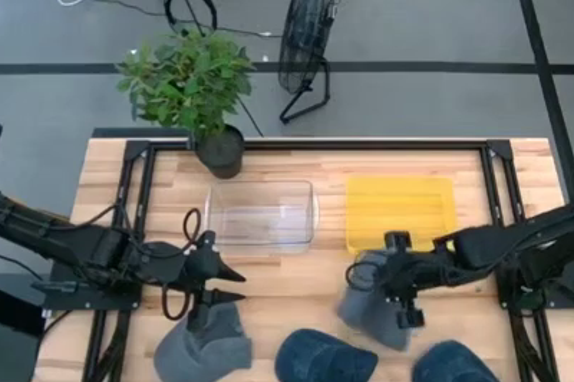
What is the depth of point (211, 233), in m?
0.847
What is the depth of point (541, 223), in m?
0.679
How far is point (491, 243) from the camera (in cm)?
69.4
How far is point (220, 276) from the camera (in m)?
0.866
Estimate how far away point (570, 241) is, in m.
0.814
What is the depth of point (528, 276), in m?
0.909
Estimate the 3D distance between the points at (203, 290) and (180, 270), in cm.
5.4
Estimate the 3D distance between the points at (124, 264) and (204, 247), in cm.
12.7
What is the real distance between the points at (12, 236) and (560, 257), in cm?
98.3
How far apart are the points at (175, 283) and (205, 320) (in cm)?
8.4
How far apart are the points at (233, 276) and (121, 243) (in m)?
0.211
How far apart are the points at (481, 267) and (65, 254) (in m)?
0.742
